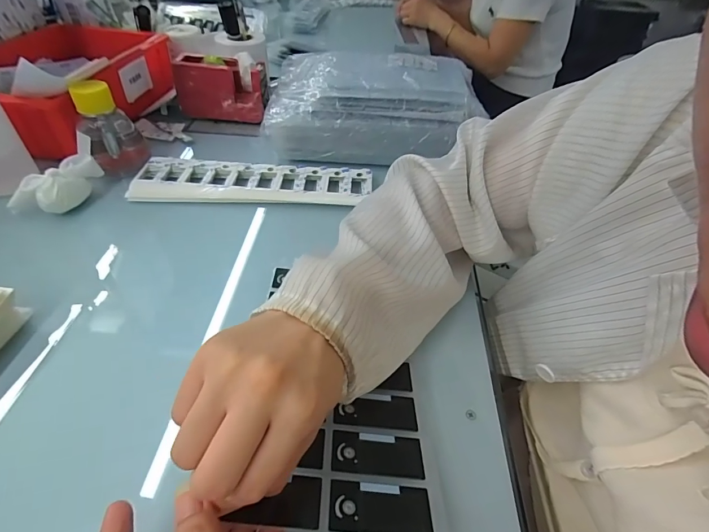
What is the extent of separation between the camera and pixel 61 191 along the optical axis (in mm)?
416

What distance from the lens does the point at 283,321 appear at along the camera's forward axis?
0.724 ft

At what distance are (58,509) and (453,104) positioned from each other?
49.13 inches

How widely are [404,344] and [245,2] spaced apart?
4.113ft

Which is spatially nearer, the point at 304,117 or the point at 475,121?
the point at 475,121

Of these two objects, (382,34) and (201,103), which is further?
(382,34)

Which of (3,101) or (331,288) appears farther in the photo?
(3,101)

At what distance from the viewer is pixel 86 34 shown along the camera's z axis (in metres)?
0.640

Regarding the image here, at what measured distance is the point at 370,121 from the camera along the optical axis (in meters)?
0.488

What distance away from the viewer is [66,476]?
970mm

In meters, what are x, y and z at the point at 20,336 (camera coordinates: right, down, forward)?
(-0.282, 0.059, 0.324)

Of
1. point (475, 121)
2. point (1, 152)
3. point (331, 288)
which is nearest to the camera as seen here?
point (331, 288)

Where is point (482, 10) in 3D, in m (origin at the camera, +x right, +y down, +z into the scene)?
(0.343, -0.683, 1.028)

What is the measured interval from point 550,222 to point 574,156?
0.178ft

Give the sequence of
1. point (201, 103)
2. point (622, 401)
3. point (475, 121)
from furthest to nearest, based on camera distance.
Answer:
point (201, 103)
point (475, 121)
point (622, 401)

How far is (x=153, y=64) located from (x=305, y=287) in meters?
0.580

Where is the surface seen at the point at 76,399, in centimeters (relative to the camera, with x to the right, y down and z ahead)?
(-73.9, 35.5, 102.1)

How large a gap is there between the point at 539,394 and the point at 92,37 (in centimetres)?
84.6

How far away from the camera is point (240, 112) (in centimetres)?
59.2

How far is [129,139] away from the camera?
0.510 metres

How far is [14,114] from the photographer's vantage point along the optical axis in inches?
17.58

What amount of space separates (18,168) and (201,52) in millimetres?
295

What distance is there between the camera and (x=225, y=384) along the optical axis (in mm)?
178
